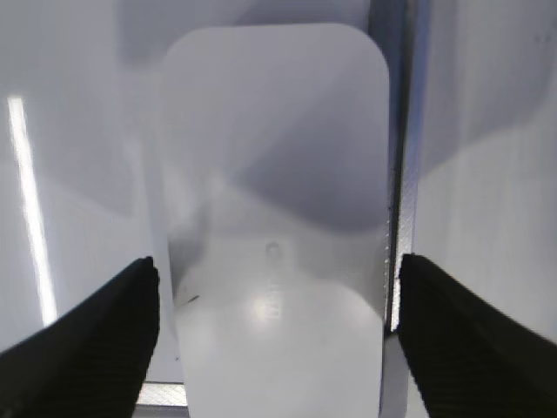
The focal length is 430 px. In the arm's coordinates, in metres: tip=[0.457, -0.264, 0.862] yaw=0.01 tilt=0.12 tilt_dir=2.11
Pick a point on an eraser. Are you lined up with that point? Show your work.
Eraser: pixel (277, 219)
Going straight down, the gripper lands at: (276, 277)
Gap right in the image ≈ -0.001 m
Gap up in the image ≈ 0.018 m
Image right, in the arm's axes = (cos(yaw), sin(yaw)) = (cos(0.01), sin(0.01)) = (1.000, 0.010)
Image up, in the arm's axes = (-sin(yaw), cos(yaw)) = (-0.010, 1.000)
Move = gap right · image right + gap up · image up = -0.001 · (1.000, 0.010) + 0.018 · (-0.010, 1.000) = (-0.001, 0.018) m
New position = tip + move = (0.457, -0.264) + (-0.001, 0.018) = (0.456, -0.246) m
Distance to move = √((-0.001)² + 0.018²) = 0.018 m
Lined up (within 0.02 m)? 0.018 < 0.02, so yes
